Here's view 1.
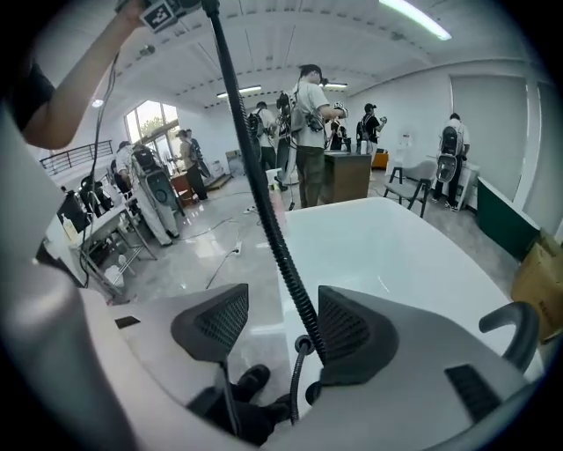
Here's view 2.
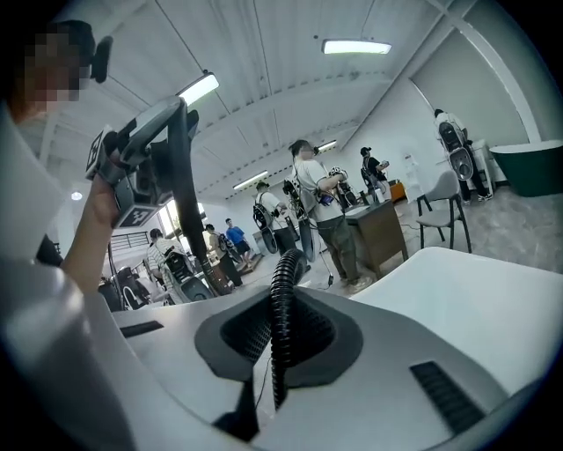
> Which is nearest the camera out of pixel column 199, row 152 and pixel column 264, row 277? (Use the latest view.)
Pixel column 199, row 152
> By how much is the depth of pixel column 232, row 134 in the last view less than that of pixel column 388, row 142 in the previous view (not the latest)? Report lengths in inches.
28.7 inches
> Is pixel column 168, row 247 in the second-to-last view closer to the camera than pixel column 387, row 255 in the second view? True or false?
False
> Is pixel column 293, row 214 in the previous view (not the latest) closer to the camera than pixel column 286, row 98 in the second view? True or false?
True
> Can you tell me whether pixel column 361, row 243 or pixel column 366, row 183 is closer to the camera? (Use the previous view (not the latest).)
Pixel column 361, row 243
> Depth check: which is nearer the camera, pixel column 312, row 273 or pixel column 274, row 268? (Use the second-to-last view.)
Pixel column 312, row 273
